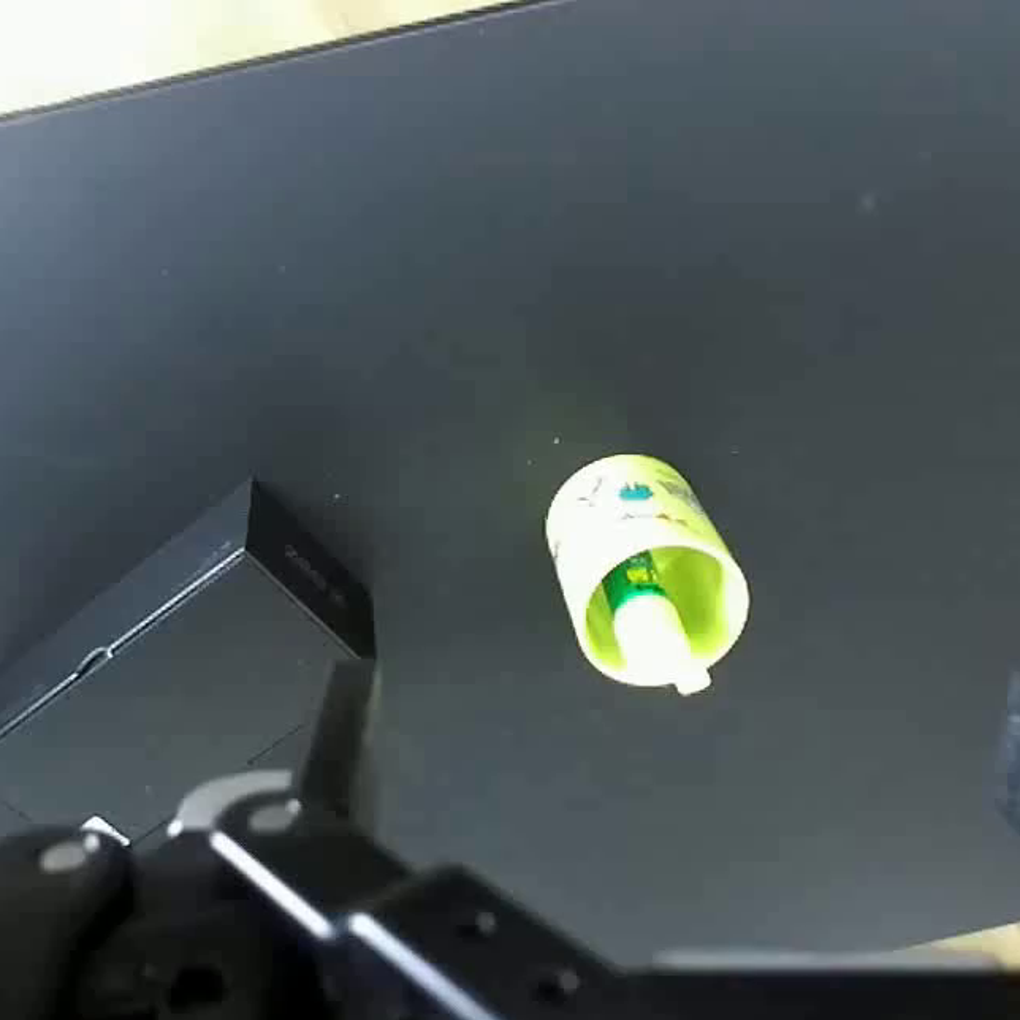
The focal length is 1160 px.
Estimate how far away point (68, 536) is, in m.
0.62
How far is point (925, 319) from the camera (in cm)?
61.3
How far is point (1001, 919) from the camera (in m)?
0.89
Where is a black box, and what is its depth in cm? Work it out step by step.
Location: (162, 691)
Endpoints: (19, 809), (339, 565)
Size in pixels = sqrt((339 - 19)^2 + (809 - 565)^2) = 402 px
True size ≈ 21.0 cm
Depth = focal length * true size / size in pixels = 1160 * 21.0 / 402 = 60.6 cm
